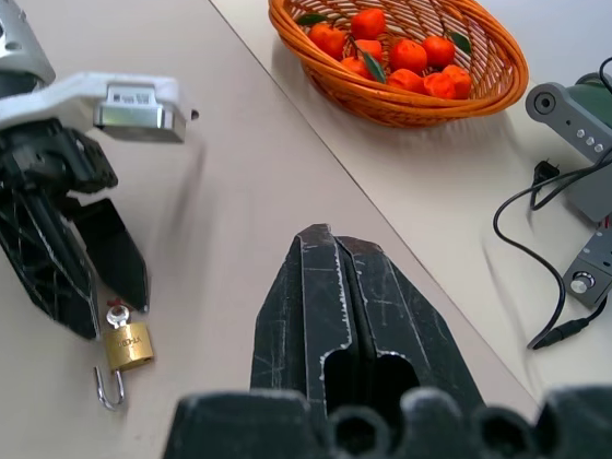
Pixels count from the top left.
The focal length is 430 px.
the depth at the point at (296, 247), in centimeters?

about 8.0 cm

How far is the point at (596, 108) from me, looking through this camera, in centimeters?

about 40.8 cm

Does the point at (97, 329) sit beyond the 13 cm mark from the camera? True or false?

true

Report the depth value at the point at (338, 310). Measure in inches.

about 2.6 in

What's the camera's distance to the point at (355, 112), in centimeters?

about 42.8 cm

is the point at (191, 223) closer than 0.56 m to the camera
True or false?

true

